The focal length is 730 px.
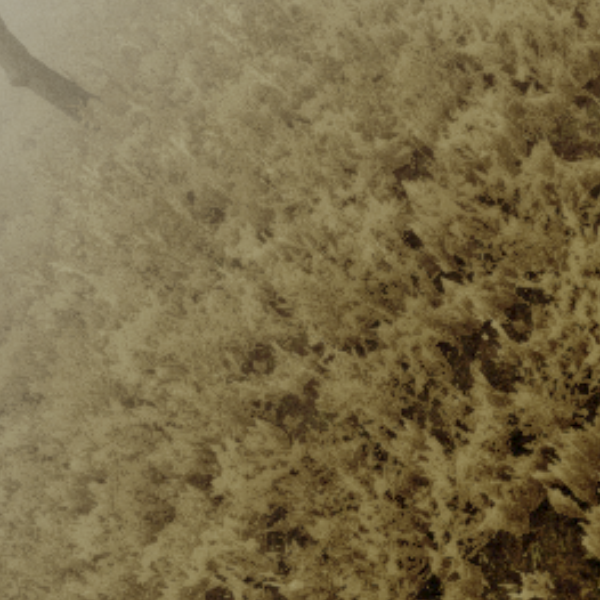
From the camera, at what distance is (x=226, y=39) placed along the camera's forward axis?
23.6 ft

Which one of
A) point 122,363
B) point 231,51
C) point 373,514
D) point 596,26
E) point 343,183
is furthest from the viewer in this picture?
point 231,51

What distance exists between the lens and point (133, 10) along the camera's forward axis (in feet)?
33.4

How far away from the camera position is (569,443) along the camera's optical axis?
3456mm

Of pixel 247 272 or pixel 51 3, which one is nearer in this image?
pixel 247 272

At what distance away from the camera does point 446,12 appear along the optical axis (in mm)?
5280

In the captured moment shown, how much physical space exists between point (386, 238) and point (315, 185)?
101 cm

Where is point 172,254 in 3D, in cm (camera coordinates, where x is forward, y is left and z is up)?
(678, 120, 43)

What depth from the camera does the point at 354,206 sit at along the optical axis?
5345mm

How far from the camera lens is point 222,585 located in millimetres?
4729

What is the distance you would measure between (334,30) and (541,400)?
3677 mm

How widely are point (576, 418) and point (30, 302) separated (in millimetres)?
7248

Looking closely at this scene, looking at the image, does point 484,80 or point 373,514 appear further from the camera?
point 484,80

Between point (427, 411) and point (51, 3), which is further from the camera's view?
point (51, 3)

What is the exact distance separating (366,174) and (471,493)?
8.29ft

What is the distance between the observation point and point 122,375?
6.17 meters

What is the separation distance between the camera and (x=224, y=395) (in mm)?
5354

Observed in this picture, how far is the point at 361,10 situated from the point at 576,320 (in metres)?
3.60

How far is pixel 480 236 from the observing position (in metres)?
4.43

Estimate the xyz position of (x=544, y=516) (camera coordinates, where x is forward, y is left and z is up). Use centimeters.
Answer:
(376, -124, -111)

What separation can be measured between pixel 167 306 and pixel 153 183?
1831 mm

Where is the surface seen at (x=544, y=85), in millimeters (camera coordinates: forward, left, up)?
(4780, -1571, 1388)

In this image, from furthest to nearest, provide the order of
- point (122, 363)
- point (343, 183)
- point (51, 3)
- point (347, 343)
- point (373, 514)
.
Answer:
1. point (51, 3)
2. point (122, 363)
3. point (343, 183)
4. point (347, 343)
5. point (373, 514)
